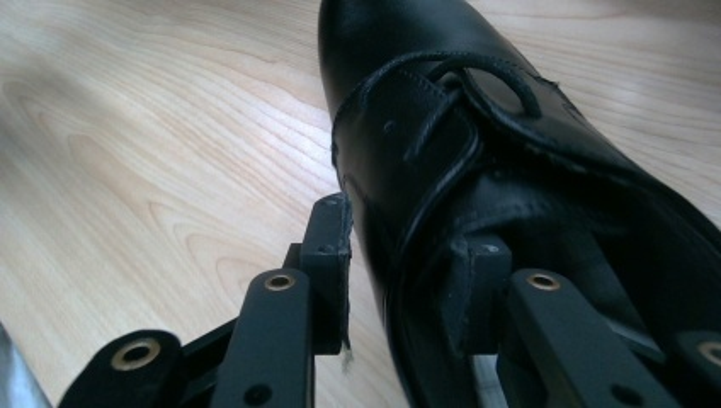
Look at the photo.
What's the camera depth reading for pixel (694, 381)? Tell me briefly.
Looks like 5.3 cm.
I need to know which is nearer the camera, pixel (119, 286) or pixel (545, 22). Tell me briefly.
It's pixel (545, 22).
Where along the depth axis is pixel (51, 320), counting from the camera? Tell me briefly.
Close to 24.4 cm.
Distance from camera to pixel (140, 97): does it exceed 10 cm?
Yes.
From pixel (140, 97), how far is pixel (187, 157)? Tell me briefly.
Approximately 8.7 cm.
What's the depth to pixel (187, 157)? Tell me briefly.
Roughly 25.4 cm.
